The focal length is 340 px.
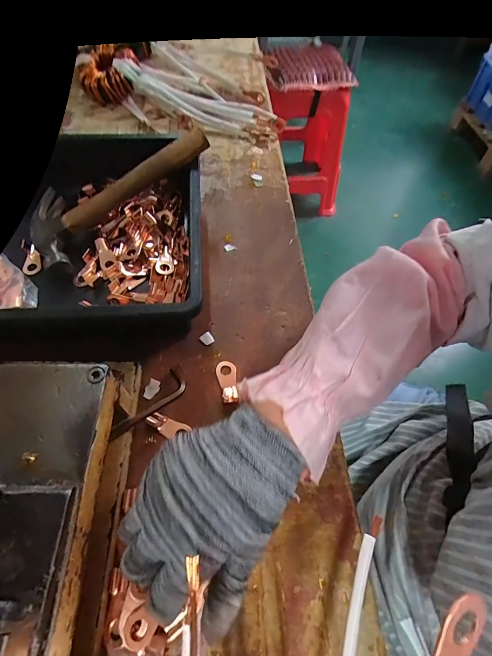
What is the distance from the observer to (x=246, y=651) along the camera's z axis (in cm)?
22.2

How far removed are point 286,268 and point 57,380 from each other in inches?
10.06

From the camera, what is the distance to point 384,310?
0.809 feet

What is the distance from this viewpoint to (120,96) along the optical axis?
0.530 metres

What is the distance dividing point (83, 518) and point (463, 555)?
0.812 feet

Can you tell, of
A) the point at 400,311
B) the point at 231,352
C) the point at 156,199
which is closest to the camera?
the point at 400,311

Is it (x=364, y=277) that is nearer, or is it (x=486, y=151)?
(x=364, y=277)

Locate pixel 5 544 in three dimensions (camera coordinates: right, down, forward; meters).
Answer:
(-0.118, 0.106, 0.166)

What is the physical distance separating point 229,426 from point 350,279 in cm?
14.6

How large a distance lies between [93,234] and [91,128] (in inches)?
8.50

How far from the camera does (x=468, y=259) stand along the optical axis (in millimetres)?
254

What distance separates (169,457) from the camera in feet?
0.688

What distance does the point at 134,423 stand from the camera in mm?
282

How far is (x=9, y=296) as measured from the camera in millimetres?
333

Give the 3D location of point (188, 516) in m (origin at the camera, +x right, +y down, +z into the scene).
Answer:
(-0.031, 0.102, 0.184)

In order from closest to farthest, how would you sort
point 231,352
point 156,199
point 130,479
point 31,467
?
point 31,467
point 130,479
point 231,352
point 156,199

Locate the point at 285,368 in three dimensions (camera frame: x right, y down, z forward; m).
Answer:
(0.029, 0.030, 0.248)

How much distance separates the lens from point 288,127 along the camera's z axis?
1.546 m

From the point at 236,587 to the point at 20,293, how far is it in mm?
320

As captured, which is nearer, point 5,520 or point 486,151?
point 5,520

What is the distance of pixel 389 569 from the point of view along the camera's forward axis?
0.310 meters

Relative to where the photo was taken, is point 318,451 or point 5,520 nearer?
point 5,520

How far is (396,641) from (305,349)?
29.1 centimetres
